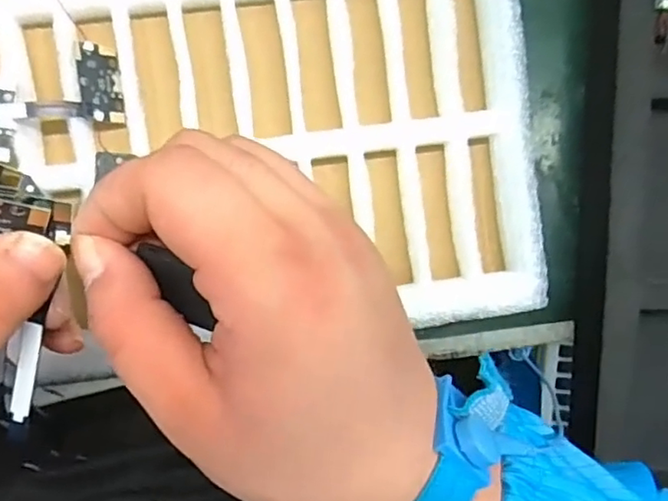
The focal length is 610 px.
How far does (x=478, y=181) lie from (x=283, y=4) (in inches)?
5.05

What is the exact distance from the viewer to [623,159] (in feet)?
1.094

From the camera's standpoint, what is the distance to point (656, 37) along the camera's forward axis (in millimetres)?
349

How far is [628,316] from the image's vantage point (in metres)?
0.333

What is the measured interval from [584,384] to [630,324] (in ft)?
0.144

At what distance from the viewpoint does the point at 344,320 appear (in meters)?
0.153

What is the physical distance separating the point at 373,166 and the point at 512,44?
0.278 feet

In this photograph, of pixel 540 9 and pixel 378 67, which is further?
pixel 540 9

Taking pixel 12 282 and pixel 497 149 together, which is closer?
pixel 12 282

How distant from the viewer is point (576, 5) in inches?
14.70

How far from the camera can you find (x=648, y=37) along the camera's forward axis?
34.3 centimetres

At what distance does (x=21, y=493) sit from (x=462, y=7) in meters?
0.311

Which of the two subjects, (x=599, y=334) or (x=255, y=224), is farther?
(x=599, y=334)

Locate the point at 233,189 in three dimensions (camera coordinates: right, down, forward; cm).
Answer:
(-2.6, -1.5, 15.5)

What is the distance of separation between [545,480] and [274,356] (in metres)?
0.115

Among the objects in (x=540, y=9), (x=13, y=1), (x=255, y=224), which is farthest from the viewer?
(x=540, y=9)

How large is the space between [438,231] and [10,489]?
0.774 feet

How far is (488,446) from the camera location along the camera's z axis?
0.616 ft

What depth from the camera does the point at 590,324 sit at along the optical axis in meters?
0.348

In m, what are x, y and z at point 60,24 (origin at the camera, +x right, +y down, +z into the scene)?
(-0.122, -0.100, 0.274)

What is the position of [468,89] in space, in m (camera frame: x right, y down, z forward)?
(0.068, -0.081, 0.314)

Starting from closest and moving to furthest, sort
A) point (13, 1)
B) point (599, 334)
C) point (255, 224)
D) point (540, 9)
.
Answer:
1. point (255, 224)
2. point (13, 1)
3. point (599, 334)
4. point (540, 9)

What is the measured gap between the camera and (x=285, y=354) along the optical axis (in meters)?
0.147
